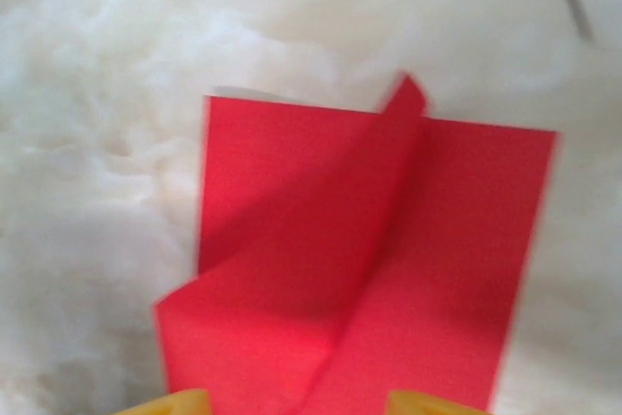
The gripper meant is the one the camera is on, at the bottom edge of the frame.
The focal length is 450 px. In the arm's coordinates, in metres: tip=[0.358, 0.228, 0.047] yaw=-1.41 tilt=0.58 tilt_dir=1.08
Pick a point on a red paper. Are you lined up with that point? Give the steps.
Red paper: at (365, 236)
Going straight down, the gripper lands at: (356, 356)
Error right in the image ≈ 0.003 m
Error up in the image ≈ 0.034 m
Image right, in the arm's axes = (cos(yaw), sin(yaw)) = (cos(-1.41), sin(-1.41)) = (0.160, -0.987)
Image up, in the arm's axes = (-sin(yaw), cos(yaw)) = (0.987, 0.160)
Move = error right * image right + error up * image up = 0.003 * (0.160, -0.987) + 0.034 * (0.987, 0.160) = (0.034, 0.002) m
Goal = tip + move = (0.358, 0.228) + (0.034, 0.002) = (0.392, 0.230) m
Length of the move = sqrt(0.034^2 + 0.002^2) = 0.034 m
Lined up (within 0.02 m)? 0.034 >= 0.02, so no
